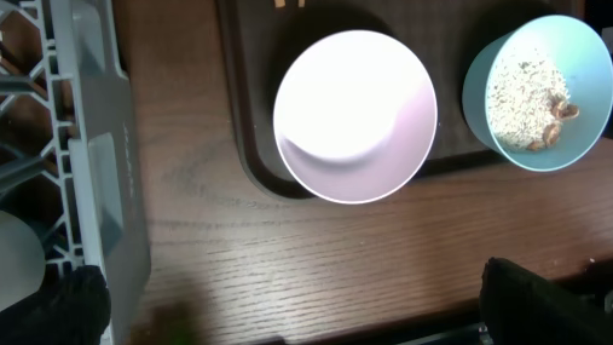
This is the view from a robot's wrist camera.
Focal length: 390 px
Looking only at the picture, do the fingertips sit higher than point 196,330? yes
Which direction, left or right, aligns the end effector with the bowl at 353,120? right
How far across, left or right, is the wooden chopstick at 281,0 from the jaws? 0.5 cm left
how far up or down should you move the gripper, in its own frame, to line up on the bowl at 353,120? 4.9 cm down
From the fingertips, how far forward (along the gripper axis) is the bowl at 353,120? 22.0 cm
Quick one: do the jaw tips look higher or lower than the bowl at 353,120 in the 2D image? lower
